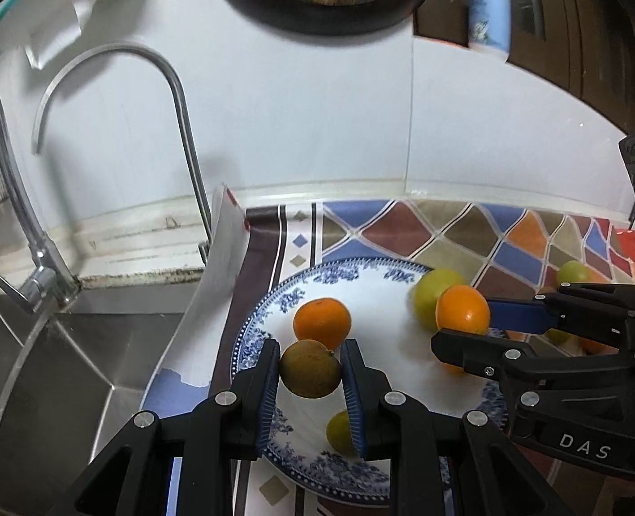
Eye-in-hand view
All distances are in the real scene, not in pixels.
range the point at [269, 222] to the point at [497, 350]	0.28 m.
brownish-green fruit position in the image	[311, 369]
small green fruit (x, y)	[341, 432]
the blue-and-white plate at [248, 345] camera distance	0.20 m.
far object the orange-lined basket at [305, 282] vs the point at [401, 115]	Not in frame.
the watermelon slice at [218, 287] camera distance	Not in frame.
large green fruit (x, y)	[429, 291]
